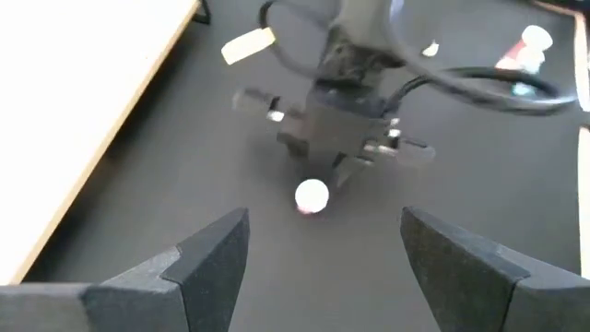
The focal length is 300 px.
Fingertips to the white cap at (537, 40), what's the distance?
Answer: approx 40.2 cm
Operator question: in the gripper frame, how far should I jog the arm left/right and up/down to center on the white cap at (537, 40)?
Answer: right 27.3 cm, up 7.9 cm
